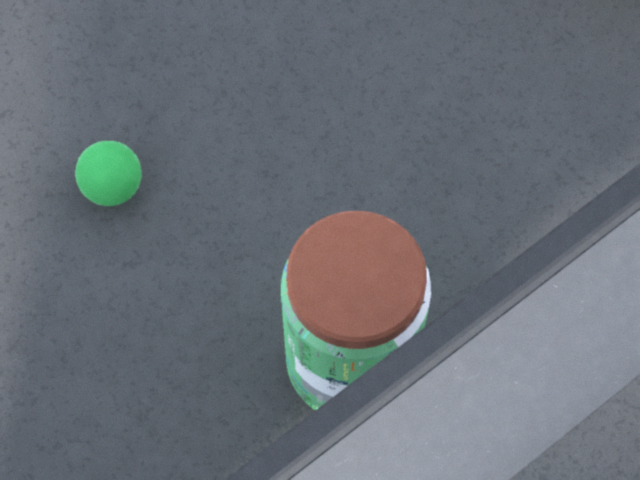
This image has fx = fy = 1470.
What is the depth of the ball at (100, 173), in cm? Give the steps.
Physical span ≈ 3.9 cm
Edges: (75, 173), (141, 173)
Span in the image = 141 - 75 = 66 px
Depth = focal length · physical span / span in the image = 1470 · 3.9 / 66 = 86.9 cm
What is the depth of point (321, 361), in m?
0.760
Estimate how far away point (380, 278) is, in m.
0.738
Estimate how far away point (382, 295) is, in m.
0.735
